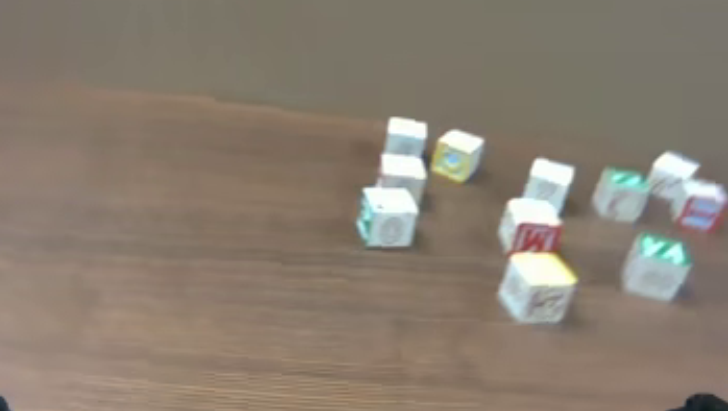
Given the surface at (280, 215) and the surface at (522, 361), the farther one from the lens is the surface at (280, 215).
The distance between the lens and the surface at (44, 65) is fifty-eight centimetres.
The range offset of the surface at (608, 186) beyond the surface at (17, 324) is twenty-one centimetres.
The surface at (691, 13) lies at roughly sixty centimetres from the camera.
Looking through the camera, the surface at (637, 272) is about forty-five centimetres away.
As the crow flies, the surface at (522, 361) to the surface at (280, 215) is eighteen centimetres.
